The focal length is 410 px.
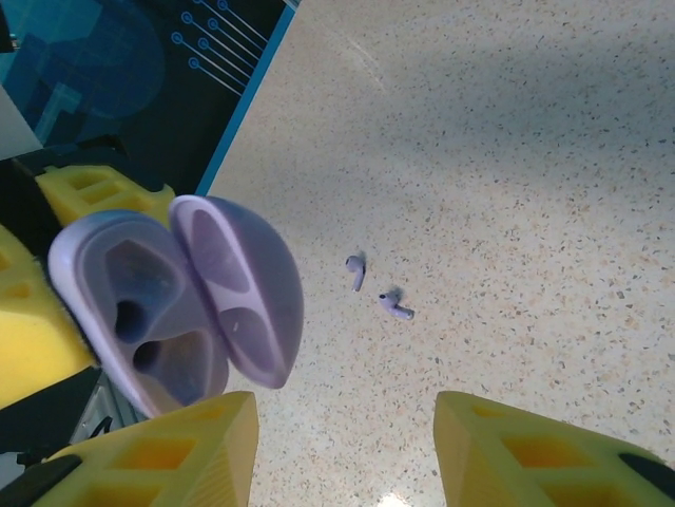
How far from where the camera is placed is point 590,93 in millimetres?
289

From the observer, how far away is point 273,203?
53.5 cm

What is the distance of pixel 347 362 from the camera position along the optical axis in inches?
14.16

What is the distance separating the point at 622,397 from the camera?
0.22 m

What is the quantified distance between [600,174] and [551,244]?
54 millimetres

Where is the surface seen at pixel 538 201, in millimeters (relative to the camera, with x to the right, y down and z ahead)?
(140, -40, 289)

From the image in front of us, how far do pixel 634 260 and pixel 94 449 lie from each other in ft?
0.89

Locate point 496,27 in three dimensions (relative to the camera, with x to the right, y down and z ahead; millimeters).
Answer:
(143, -208, 371)

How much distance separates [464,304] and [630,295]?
10.2 centimetres

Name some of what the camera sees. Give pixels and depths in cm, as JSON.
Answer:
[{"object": "hinged lid", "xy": [236, 292], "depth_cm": 9.1}]

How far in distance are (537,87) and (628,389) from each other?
22.8 cm

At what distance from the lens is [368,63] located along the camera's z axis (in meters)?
0.49

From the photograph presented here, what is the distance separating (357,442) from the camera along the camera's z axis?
325mm

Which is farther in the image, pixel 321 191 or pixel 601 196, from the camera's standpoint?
pixel 321 191

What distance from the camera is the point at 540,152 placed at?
30.0 centimetres

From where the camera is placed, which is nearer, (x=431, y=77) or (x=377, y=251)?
(x=377, y=251)

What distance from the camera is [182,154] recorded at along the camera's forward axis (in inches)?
28.80

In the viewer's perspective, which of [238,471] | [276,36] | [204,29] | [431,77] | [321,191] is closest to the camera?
[238,471]
